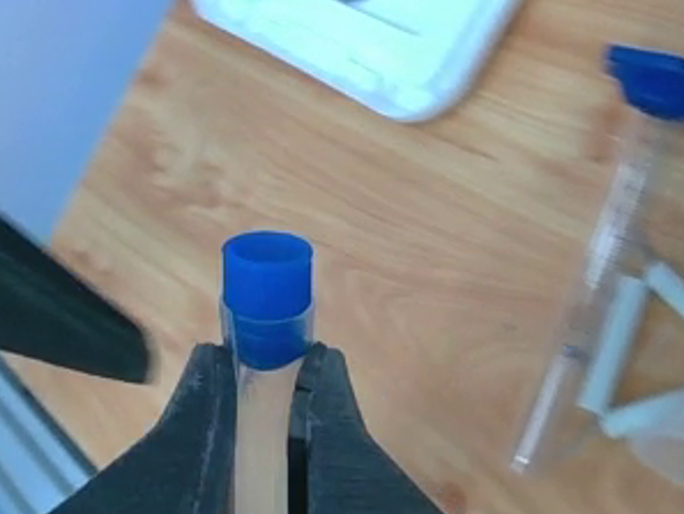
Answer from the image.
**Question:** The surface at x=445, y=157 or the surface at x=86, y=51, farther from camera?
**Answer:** The surface at x=86, y=51

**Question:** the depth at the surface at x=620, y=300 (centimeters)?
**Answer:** Approximately 38.9 centimeters

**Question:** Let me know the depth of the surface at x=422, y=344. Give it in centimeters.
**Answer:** Approximately 44.8 centimeters

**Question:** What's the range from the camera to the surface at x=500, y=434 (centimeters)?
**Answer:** Approximately 41.4 centimeters

